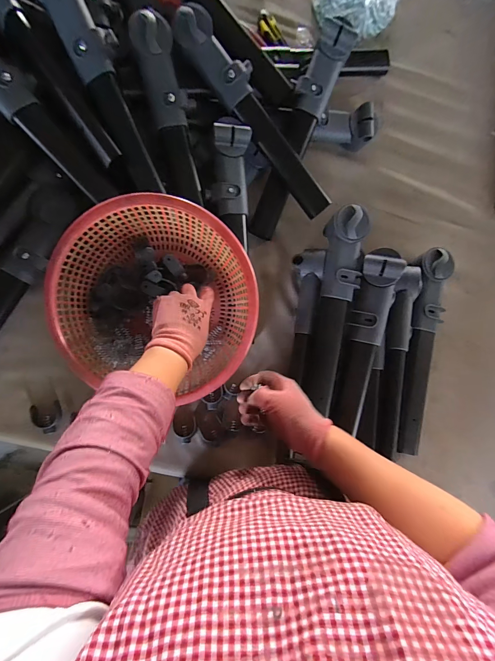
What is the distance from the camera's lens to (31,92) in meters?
0.489

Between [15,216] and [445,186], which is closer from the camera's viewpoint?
[15,216]

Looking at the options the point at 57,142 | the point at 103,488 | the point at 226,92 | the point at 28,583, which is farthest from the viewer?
the point at 226,92

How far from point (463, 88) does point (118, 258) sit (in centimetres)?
85.7

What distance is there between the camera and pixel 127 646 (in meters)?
0.154

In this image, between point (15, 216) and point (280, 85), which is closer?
point (15, 216)

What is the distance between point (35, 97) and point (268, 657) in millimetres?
711

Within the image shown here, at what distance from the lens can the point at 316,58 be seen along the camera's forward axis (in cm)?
59.2

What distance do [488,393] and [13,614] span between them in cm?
76.0

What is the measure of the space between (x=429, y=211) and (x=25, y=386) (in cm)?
86.8

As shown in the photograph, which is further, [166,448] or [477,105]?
[477,105]

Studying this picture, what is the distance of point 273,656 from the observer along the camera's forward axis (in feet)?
0.495

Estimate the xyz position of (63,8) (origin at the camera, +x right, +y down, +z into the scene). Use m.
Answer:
(-0.267, -0.464, 0.472)

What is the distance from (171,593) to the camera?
17.7cm

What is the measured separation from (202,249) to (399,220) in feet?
1.480

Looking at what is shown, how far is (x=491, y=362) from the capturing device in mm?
620

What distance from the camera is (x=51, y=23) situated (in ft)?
1.608

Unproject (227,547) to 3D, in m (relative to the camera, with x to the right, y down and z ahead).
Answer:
(-0.014, 0.149, 0.203)

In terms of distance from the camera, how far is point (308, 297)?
548 mm

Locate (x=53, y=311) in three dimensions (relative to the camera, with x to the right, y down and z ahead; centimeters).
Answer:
(-28.0, -2.5, 44.5)

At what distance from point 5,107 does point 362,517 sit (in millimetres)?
699

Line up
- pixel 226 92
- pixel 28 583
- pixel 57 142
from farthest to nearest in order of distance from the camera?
1. pixel 226 92
2. pixel 57 142
3. pixel 28 583

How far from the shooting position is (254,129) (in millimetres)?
568
